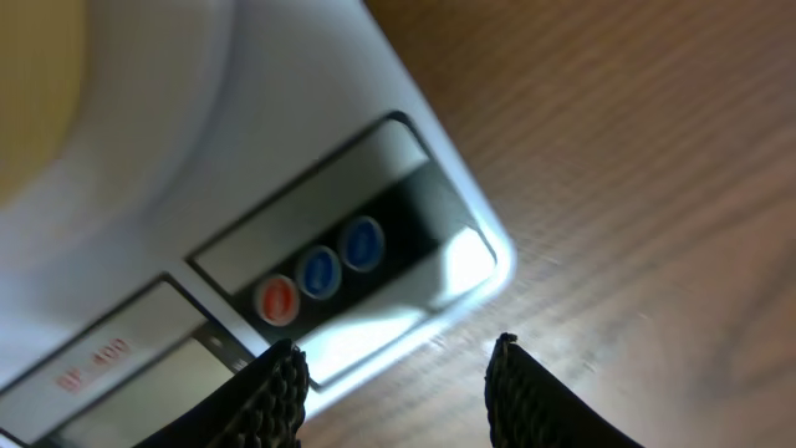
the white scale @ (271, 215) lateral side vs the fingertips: left
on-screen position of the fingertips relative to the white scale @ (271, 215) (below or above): below
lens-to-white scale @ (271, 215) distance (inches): 4.0
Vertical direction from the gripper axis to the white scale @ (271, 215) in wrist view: up
